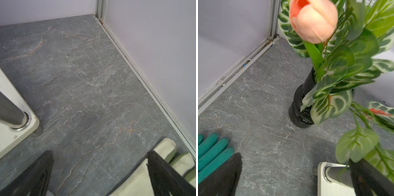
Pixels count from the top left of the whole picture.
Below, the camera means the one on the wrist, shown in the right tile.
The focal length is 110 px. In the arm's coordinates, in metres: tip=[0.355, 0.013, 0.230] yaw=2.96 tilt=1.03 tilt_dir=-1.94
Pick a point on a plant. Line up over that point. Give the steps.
Plant: pixel (338, 67)
Going straight down, the gripper lands at: (267, 163)
Gap right in the image ≈ 0.032 m
Gap up in the image ≈ 0.070 m
Image right, in the arm's axes = (cos(yaw), sin(yaw)) = (cos(2.96), sin(2.96)) = (-0.984, 0.181)
Image up, in the arm's axes = (-sin(yaw), cos(yaw)) = (-0.181, -0.984)
Move = gap right · image right + gap up · image up = 0.032 · (-0.984, 0.181) + 0.070 · (-0.181, -0.984) = (-0.044, -0.063) m
Goal = tip + move = (0.355, 0.013) + (-0.044, -0.063) = (0.311, -0.050) m
Distance to move = √((-0.044)² + (-0.063)²) = 0.077 m
Already lined up (within 0.02 m)? 0.077 ≥ 0.02, so no
